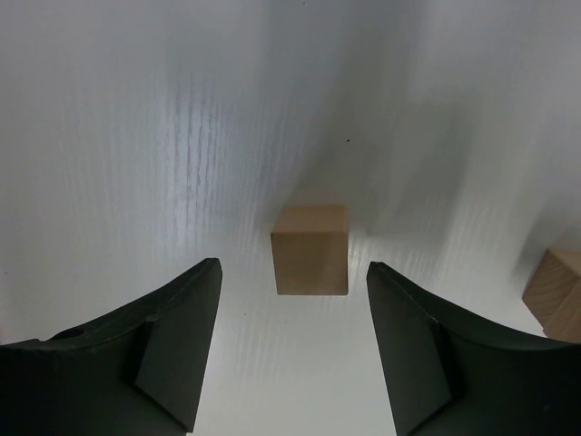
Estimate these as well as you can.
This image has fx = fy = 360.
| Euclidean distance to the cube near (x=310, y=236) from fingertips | 2.2 centimetres |
